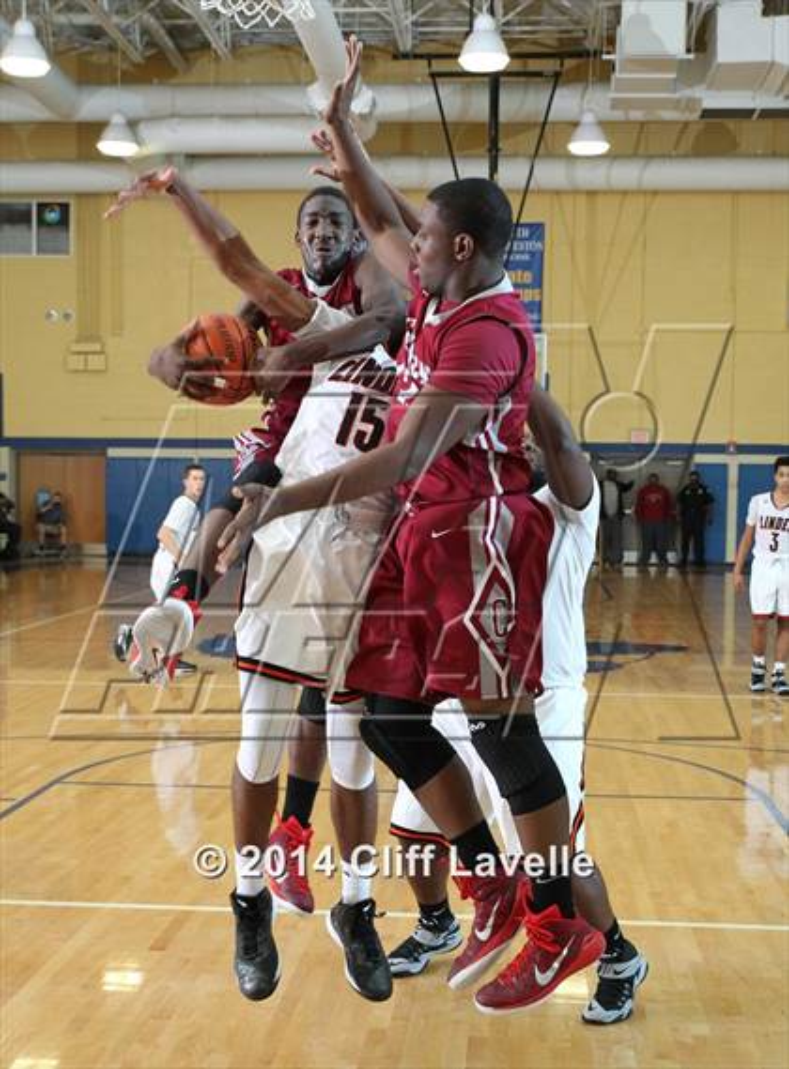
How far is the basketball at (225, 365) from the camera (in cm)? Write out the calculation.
Edges: (220, 314), (220, 405)
Real size ≈ 19.2 cm
Apparent size = 405 − 314 = 91 px
Focal length ≈ 1360 px
Distance from the camera = focal length × real size ÷ apparent size = 1360 × 19.2 ÷ 91 = 286.9 cm
